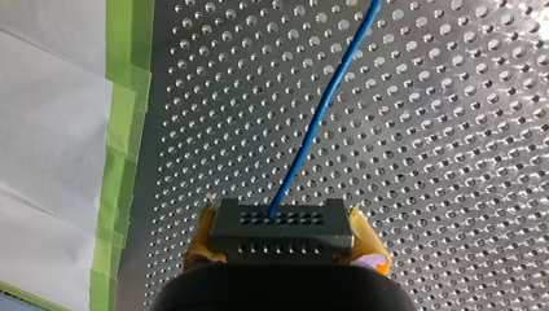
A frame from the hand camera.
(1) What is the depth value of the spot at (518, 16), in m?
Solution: 0.302 m.
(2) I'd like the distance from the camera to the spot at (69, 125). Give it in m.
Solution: 0.463 m.
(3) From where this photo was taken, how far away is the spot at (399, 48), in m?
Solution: 0.333 m.
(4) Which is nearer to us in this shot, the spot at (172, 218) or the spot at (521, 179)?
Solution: The spot at (521, 179).
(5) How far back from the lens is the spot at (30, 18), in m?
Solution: 0.410 m.
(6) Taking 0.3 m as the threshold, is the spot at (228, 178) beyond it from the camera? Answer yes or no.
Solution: Yes.
